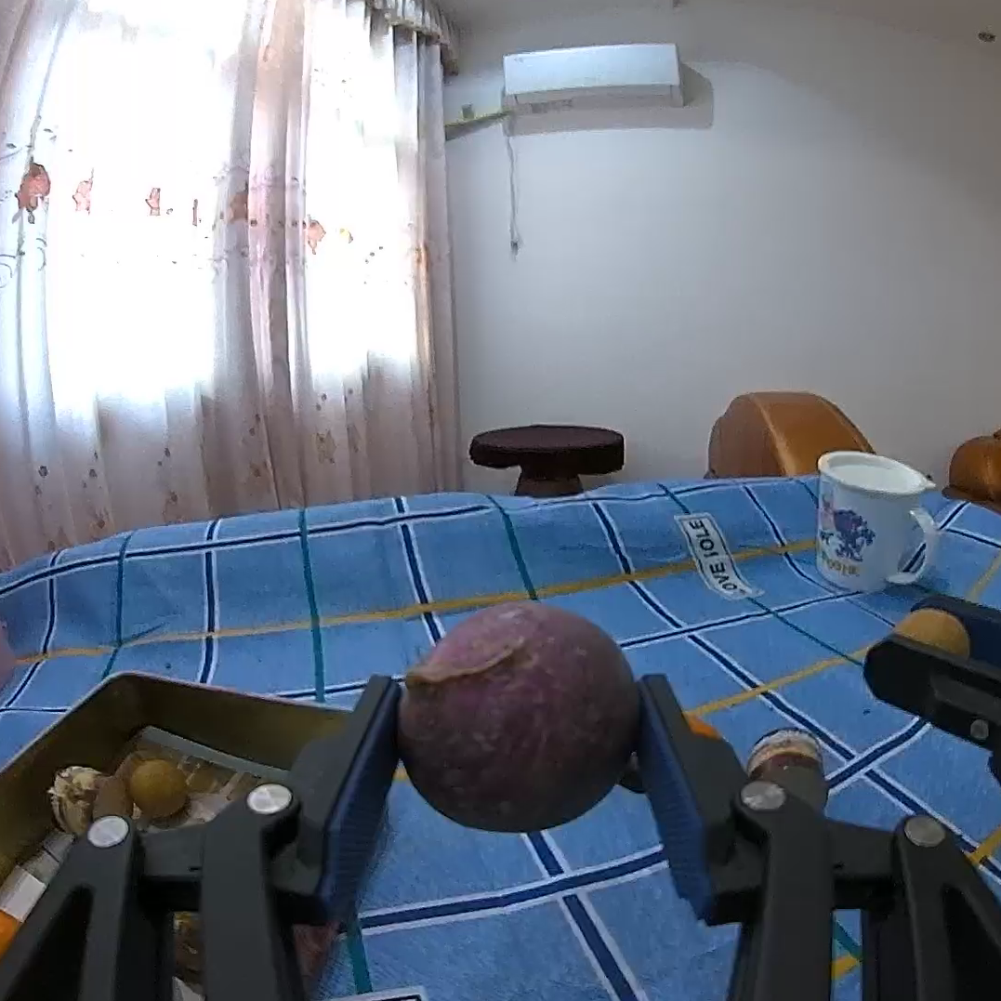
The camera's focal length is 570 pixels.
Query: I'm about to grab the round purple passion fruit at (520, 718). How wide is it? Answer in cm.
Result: About 4.5cm across.
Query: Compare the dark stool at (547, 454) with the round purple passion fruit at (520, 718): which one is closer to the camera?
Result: Going with the round purple passion fruit.
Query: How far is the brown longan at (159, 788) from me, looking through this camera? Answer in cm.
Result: It's roughly 19.6cm from the lens.
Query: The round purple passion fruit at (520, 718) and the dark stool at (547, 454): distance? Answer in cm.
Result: Roughly 201.5cm.
